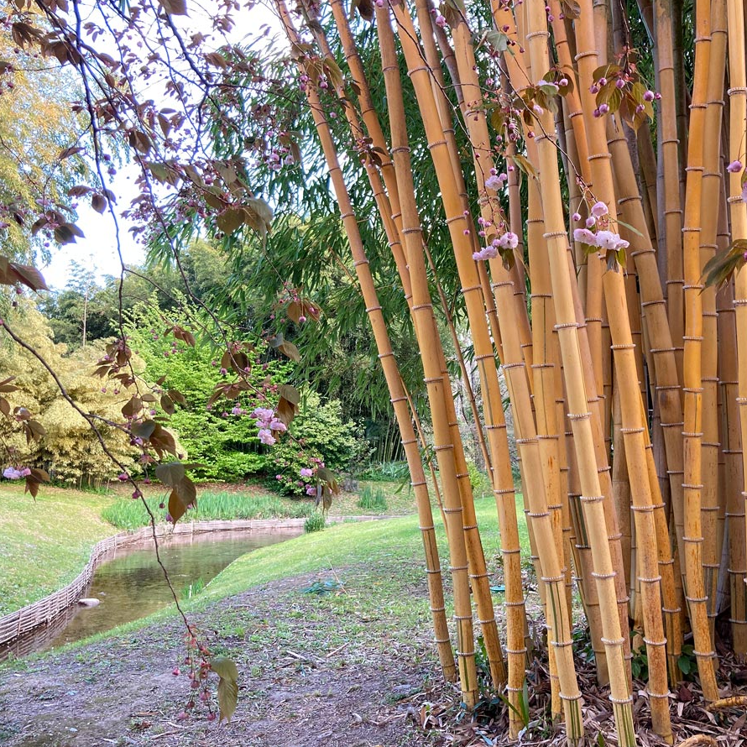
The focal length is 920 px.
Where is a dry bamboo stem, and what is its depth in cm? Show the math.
Position in the image: (389, 378)
Edges: (284, 11), (455, 676)
Size in the image = √((455 - 284)² + (676 - 11)²) = 687 px
Real size ≈ 268.0 cm
Depth = focal length × real size / size in the image = 920 × 268.0 / 687 = 358.9 cm
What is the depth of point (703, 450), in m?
3.31
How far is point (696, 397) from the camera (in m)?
3.23
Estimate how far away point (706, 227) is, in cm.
329.1
